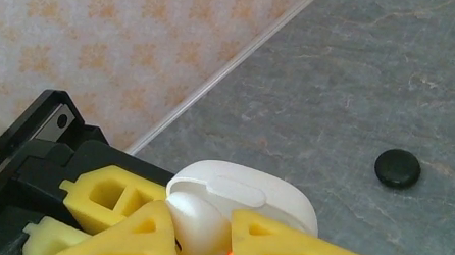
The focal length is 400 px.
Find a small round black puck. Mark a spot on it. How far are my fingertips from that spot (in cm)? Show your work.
Where the fingertips would meet: at (208, 229), depth ≈ 9.3 cm
Small round black puck: at (397, 164), depth ≈ 46.5 cm
Ahead = object depth − fingertip depth = 46.5 − 9.3 = 37.2 cm
Right of the fingertips ≈ 22.3 cm
Down from the fingertips ≈ 6.5 cm
Straight-line distance = √(ahead² + right² + down²) = √(37.2² + 22.3² + 6.5²) = 43.9 cm
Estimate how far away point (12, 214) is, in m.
0.13
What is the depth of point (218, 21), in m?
0.79
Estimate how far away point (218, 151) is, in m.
0.63
